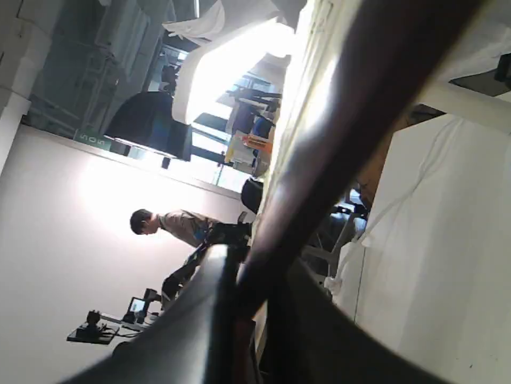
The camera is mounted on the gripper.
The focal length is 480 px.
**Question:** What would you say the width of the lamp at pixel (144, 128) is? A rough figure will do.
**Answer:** 0.6 meters or so.

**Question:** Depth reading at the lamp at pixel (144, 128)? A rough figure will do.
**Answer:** 3.7 meters.

